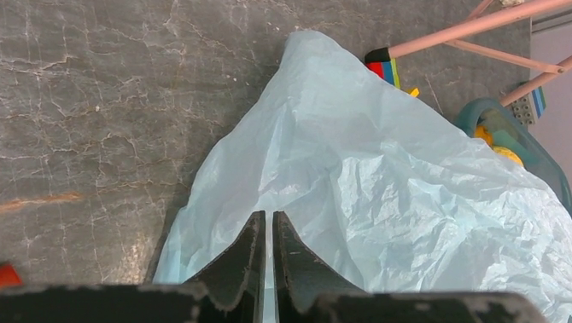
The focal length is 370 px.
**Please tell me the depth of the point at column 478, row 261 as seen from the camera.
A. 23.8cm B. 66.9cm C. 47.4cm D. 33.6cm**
A

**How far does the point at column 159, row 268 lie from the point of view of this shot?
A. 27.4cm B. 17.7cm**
A

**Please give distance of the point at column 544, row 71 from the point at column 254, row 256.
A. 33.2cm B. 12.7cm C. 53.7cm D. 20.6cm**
C

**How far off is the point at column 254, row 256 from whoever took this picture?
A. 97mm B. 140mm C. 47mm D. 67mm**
A

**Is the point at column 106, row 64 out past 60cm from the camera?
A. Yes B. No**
B

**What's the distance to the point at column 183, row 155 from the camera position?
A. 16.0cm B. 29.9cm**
B

